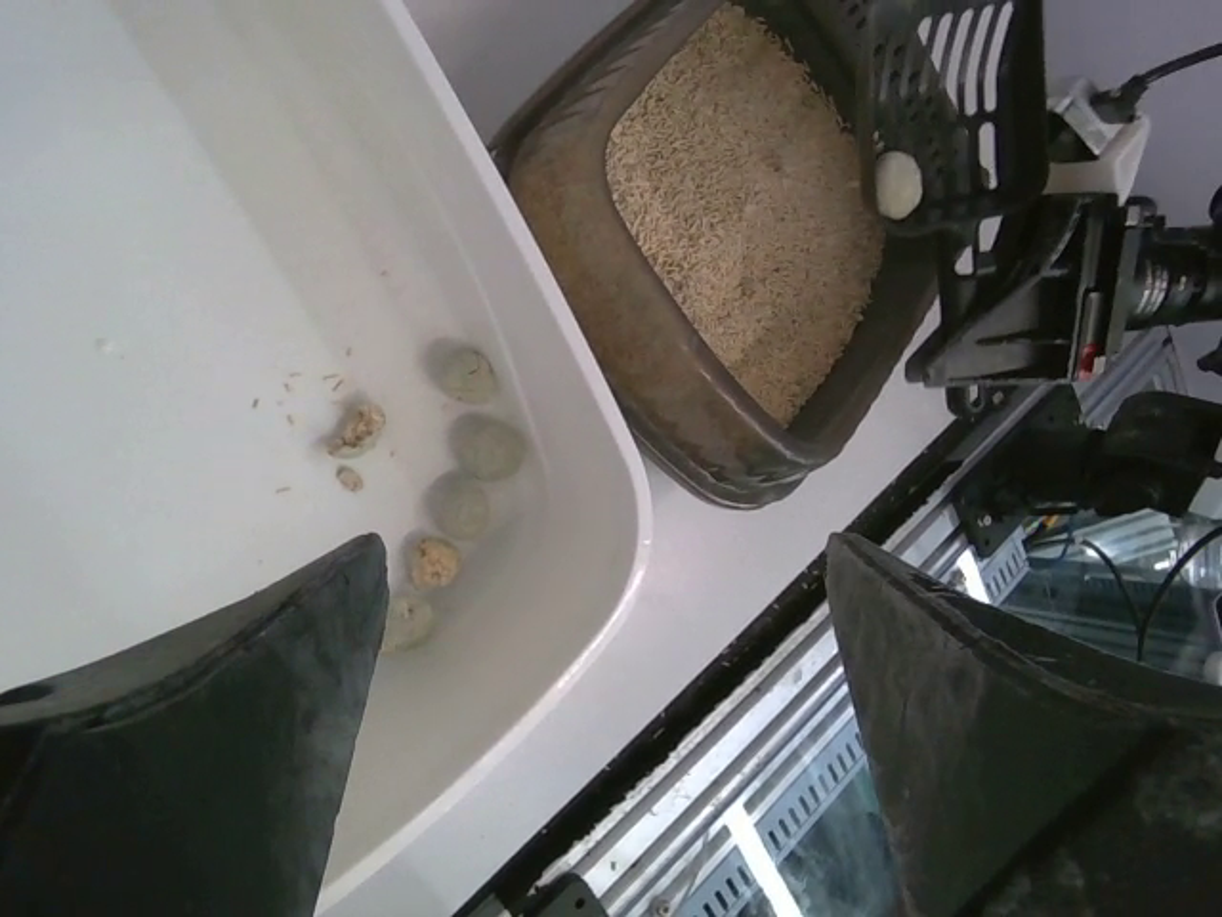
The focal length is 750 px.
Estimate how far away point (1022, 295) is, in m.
0.400
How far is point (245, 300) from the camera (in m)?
0.350
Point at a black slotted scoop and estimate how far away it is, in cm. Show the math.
Position in the image: (951, 81)
Edges: (858, 117), (1045, 117)
Size in the image = 1045 - 858 = 187 px
True size ≈ 9.0 cm
Distance = focal length * true size / size in the image = 750 * 9.0 / 187 = 36.1 cm
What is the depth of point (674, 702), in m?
0.476
